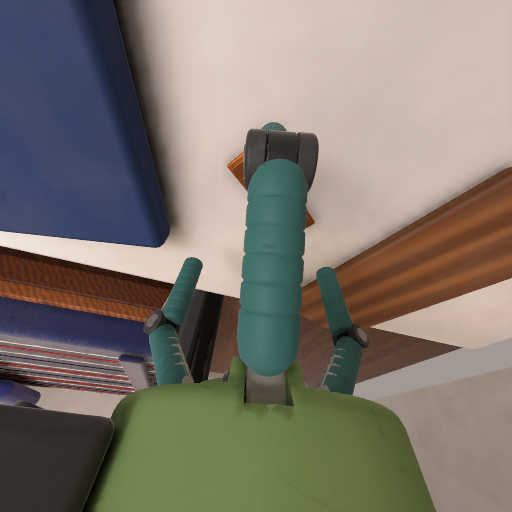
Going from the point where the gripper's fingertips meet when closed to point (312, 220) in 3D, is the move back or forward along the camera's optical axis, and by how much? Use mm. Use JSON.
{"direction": "forward", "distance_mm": 35}

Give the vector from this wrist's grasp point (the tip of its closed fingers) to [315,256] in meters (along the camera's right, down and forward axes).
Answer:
(0.056, 0.013, 0.069)

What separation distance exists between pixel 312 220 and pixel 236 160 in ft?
0.25

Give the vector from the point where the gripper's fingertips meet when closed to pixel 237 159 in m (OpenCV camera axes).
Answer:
(-0.017, -0.053, 0.003)

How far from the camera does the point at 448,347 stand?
6.756ft

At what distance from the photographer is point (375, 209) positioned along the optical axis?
159 millimetres

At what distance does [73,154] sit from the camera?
11.3 centimetres

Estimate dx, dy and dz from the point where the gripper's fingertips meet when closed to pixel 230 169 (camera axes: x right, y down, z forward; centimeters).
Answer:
(-2.3, -4.9, 0.8)

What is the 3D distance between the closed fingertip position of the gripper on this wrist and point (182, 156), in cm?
8.1

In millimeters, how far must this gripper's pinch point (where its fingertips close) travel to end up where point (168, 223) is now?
93

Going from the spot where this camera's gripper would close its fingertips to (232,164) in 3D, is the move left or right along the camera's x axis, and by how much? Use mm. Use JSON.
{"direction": "left", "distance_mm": 21}

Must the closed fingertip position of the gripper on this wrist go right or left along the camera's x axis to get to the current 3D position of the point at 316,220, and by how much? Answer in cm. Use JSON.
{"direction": "right", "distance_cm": 4.8}

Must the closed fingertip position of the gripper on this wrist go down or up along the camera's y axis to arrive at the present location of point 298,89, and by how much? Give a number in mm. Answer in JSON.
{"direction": "up", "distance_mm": 81}

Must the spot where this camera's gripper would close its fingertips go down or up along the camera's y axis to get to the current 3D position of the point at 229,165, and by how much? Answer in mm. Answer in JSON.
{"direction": "up", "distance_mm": 51}

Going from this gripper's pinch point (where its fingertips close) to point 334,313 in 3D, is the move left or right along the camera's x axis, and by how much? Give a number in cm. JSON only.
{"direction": "right", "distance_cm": 4.4}

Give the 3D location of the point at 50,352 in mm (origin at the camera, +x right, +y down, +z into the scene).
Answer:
(-1253, 588, 1195)

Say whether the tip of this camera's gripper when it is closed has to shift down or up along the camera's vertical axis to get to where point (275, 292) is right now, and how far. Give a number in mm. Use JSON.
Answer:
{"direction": "down", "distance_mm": 20}

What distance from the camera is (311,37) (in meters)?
0.10
